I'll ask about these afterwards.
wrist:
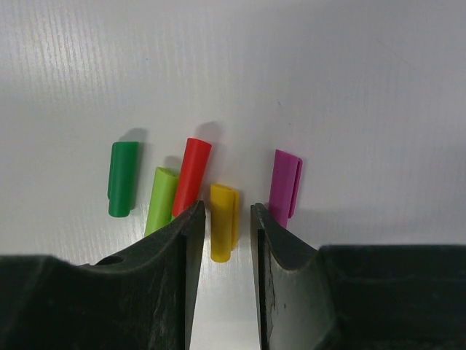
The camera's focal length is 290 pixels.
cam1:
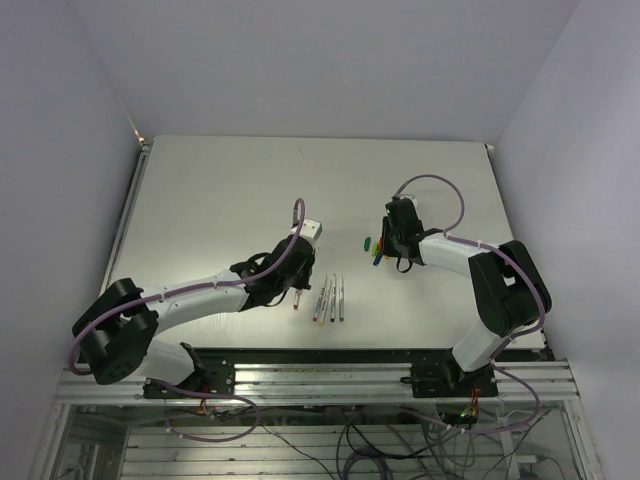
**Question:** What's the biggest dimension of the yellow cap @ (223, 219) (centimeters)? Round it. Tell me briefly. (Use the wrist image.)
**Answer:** 4 cm.

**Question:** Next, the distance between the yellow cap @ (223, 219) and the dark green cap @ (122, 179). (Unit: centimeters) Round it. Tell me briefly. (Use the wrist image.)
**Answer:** About 6 cm.

